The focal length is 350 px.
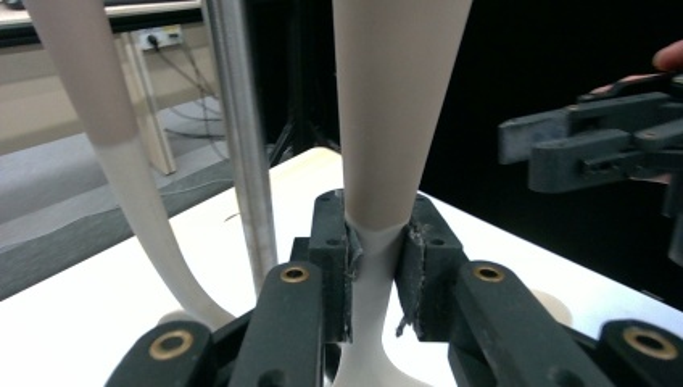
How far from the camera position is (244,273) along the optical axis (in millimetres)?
409

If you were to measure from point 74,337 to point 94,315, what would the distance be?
26 mm

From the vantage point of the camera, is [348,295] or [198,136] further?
[198,136]

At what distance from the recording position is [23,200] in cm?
151.0

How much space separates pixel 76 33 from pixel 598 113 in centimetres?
23.6

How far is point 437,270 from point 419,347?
0.997 feet

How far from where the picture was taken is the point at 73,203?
1507 mm

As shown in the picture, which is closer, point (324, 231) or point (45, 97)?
point (324, 231)

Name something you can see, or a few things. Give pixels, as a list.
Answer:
- pale handle [395,121]

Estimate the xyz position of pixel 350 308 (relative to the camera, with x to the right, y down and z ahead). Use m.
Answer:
(0.002, 0.027, 0.081)

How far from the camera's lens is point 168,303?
37.0cm

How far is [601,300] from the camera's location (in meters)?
0.388

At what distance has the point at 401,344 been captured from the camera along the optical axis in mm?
345

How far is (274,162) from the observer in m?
1.557

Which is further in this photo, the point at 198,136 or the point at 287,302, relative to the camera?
the point at 198,136

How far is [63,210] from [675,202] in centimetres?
187.2

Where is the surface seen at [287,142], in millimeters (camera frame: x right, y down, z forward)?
(-240, -229, 1565)

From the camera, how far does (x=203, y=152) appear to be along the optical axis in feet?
6.201
